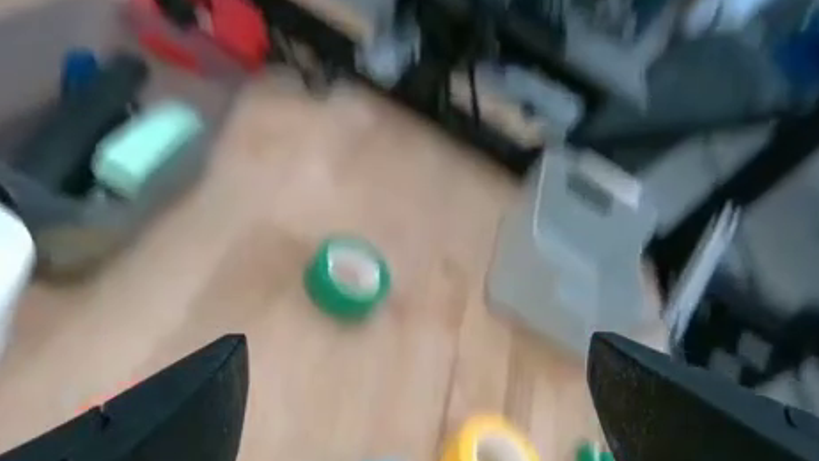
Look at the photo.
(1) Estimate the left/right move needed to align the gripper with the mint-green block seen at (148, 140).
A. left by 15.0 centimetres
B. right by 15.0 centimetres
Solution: A
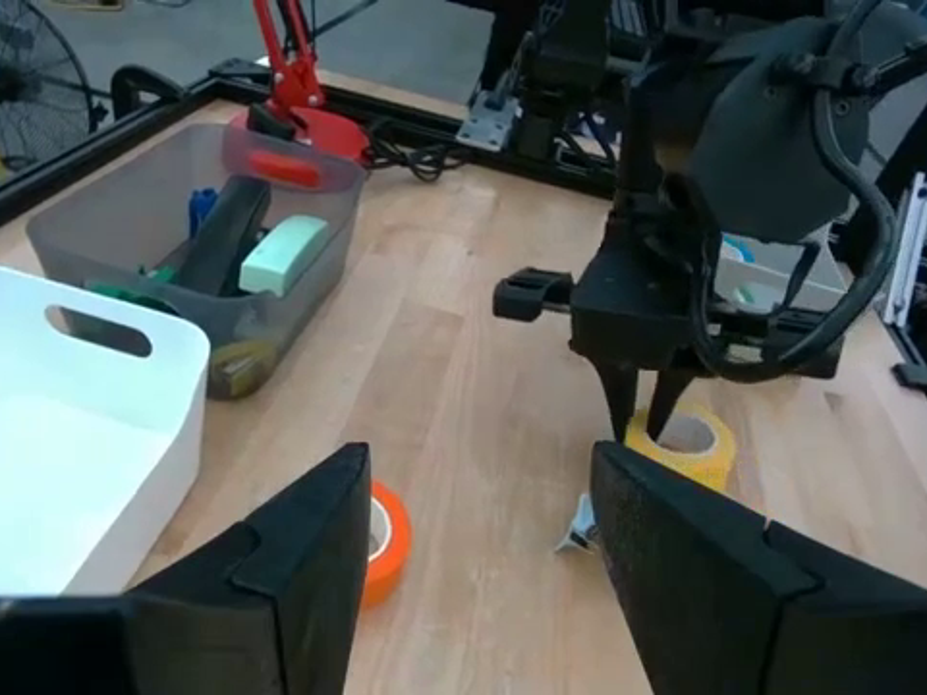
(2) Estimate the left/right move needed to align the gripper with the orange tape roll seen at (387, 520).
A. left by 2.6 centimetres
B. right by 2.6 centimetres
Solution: A
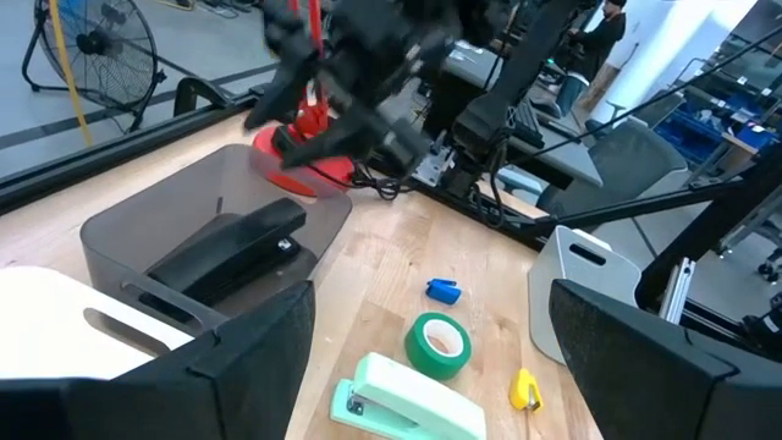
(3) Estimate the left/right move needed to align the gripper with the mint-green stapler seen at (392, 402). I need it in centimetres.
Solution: Left by 1.2 centimetres
